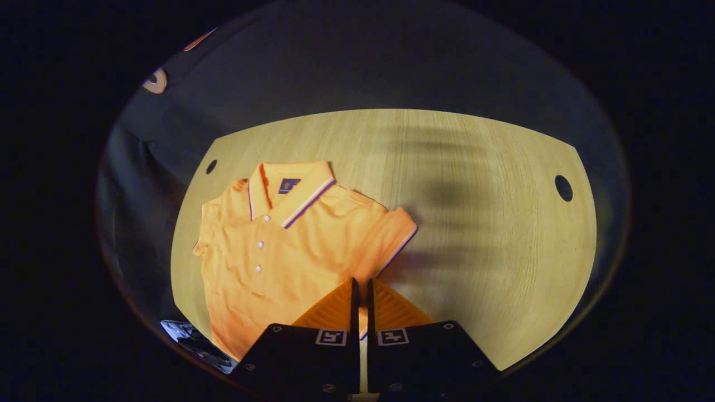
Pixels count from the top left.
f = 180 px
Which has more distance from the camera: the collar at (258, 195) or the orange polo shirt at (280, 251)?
The collar
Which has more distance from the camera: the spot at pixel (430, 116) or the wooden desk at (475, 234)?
The spot at pixel (430, 116)
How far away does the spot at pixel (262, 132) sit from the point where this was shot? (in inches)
14.4in
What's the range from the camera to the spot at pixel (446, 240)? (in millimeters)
191mm
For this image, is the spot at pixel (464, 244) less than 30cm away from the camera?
Yes
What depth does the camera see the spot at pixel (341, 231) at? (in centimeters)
22.0cm
